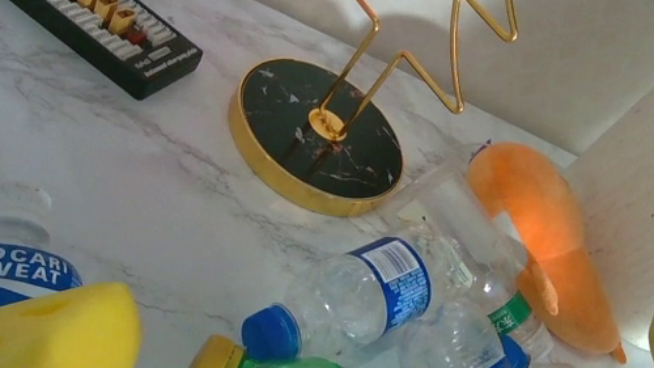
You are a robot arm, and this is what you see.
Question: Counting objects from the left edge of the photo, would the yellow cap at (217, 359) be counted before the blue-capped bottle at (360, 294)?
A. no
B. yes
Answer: B

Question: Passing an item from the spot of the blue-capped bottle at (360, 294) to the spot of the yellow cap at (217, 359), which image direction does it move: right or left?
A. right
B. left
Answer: B

